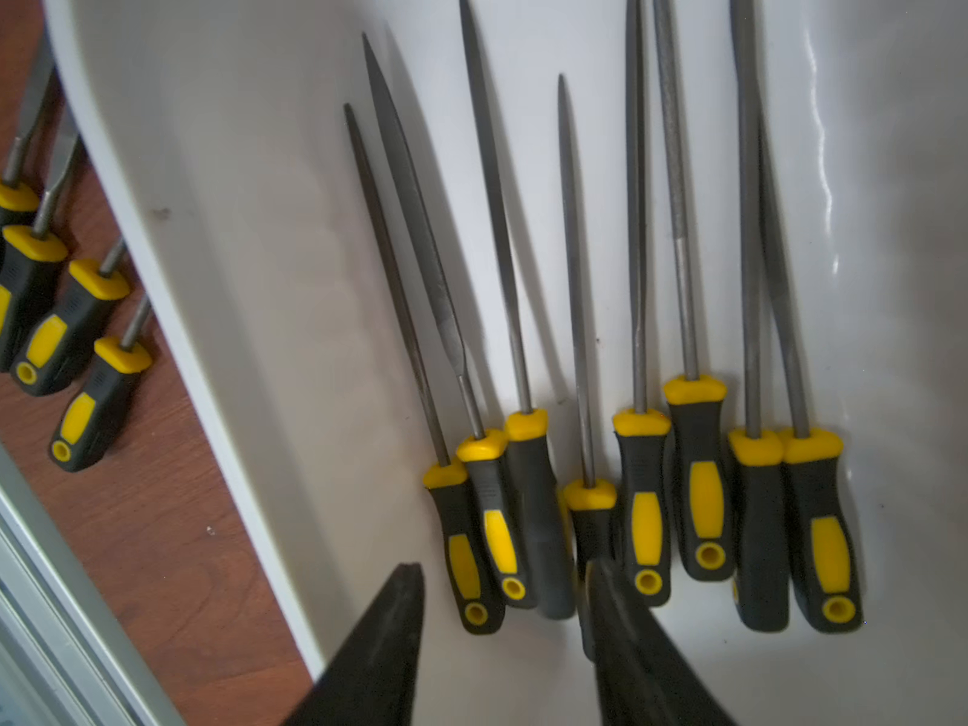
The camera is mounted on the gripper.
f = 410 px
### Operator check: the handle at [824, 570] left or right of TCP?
right

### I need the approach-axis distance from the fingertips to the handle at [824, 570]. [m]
0.019 m

